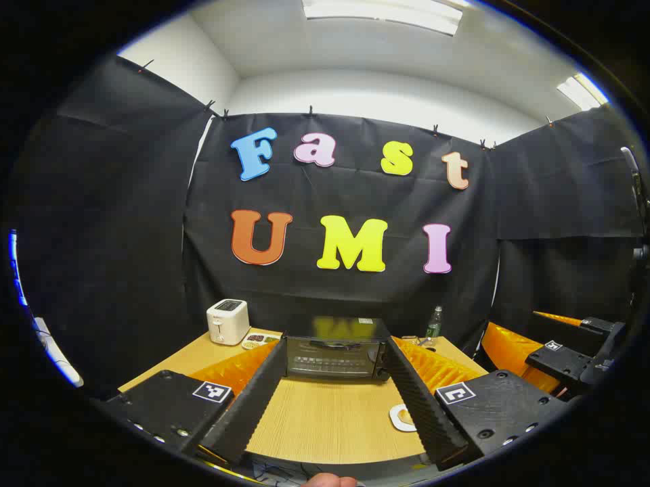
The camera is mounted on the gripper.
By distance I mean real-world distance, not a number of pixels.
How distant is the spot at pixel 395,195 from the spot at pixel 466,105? 1164 millimetres
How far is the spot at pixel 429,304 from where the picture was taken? 950 millimetres
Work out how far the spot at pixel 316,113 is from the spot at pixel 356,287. 1117 millimetres
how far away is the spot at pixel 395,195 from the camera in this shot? 1035 millimetres
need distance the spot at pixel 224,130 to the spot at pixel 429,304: 1589 millimetres
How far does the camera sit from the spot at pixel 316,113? 1053 millimetres
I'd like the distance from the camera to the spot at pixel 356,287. 972 millimetres
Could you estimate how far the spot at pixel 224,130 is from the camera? 1029 millimetres
